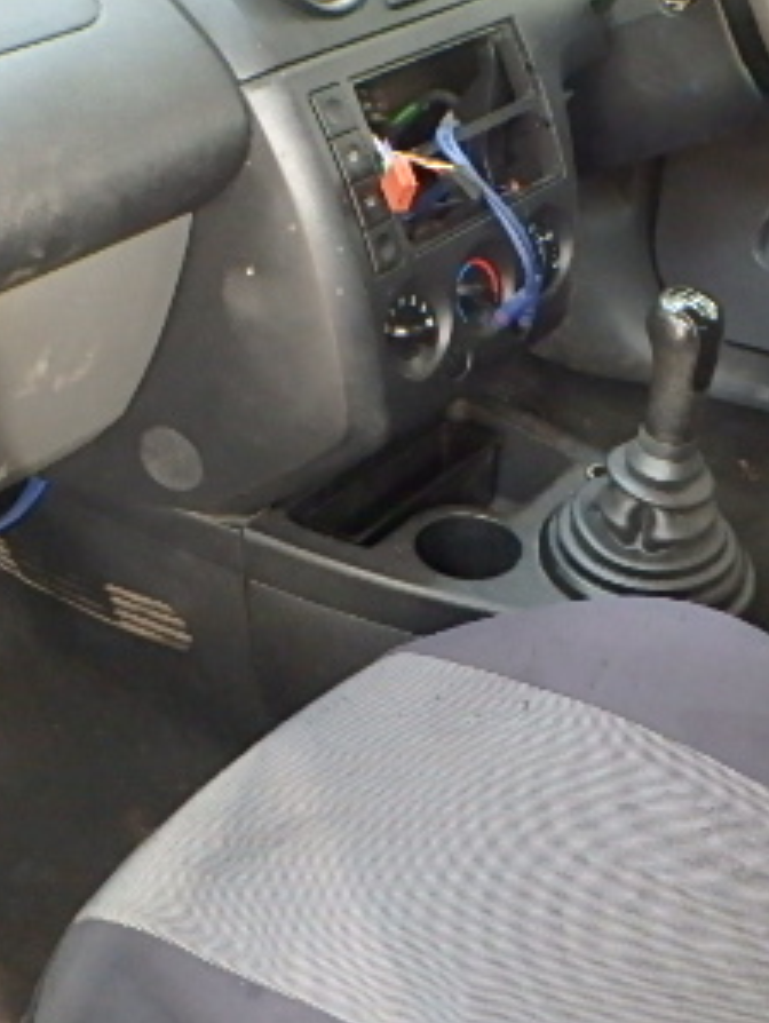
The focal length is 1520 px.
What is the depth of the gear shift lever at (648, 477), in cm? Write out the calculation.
Opposite edges: (674, 287), (674, 600)
True size ≈ 21.5 cm
Size in pixels = 600 - 287 = 313 px
Distance = focal length × true size / size in pixels = 1520 × 21.5 / 313 = 104.4 cm
